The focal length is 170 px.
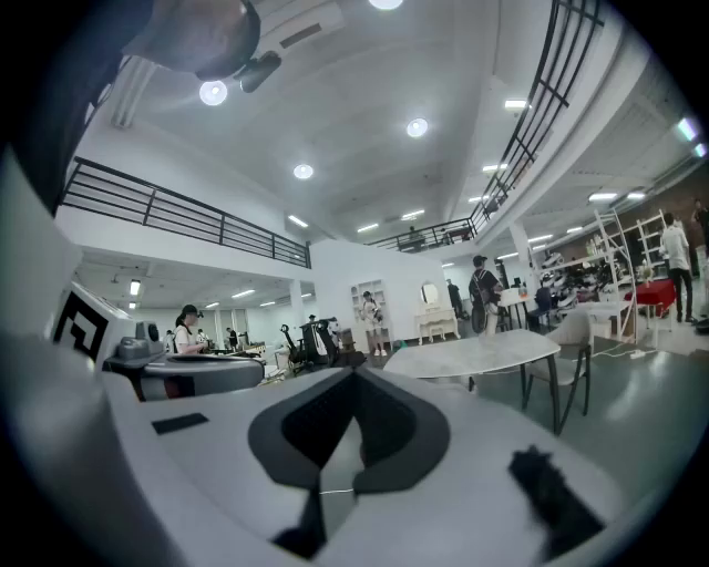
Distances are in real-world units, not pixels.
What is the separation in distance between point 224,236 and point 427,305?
15.544 ft

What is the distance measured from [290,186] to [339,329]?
434.6 cm

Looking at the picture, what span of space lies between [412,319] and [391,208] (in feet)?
15.346

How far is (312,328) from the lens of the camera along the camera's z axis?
343.2 centimetres

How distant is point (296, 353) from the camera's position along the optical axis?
3073 mm

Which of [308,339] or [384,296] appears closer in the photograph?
[308,339]

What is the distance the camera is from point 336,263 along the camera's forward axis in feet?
15.152

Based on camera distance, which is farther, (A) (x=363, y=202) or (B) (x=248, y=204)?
(A) (x=363, y=202)

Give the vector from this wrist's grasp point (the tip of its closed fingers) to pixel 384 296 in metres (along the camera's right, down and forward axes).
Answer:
(0.741, 0.277, 4.016)

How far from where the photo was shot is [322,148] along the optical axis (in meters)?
3.480

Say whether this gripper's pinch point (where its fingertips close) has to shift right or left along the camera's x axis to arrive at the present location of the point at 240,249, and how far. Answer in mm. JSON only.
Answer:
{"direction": "left", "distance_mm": 2276}

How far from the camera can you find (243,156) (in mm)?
2978

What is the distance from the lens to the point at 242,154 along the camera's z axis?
114.80 inches

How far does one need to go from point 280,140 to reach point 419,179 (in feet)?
14.628

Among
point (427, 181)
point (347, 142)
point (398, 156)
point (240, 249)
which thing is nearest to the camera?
point (240, 249)

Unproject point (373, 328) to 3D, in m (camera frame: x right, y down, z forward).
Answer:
(0.428, 1.070, 3.833)

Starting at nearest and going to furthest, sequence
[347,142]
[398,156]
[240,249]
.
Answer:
[240,249] → [347,142] → [398,156]

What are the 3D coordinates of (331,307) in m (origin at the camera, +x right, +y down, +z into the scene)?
(-0.657, 0.665, 4.497)

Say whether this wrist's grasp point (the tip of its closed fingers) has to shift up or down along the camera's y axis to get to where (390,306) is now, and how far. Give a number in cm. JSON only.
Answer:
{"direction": "down", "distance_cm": 52.5}

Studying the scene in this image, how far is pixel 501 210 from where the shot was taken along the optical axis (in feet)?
8.744

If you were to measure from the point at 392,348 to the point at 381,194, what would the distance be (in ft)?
16.745

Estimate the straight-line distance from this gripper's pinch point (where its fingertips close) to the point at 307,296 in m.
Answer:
5.324

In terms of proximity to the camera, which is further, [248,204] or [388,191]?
[388,191]

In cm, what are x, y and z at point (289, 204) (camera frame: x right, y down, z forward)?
(-216.5, -258.8, 494.9)

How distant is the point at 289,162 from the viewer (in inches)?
140.91

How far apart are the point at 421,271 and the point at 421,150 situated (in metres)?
3.579

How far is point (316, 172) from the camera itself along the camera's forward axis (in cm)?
411.6
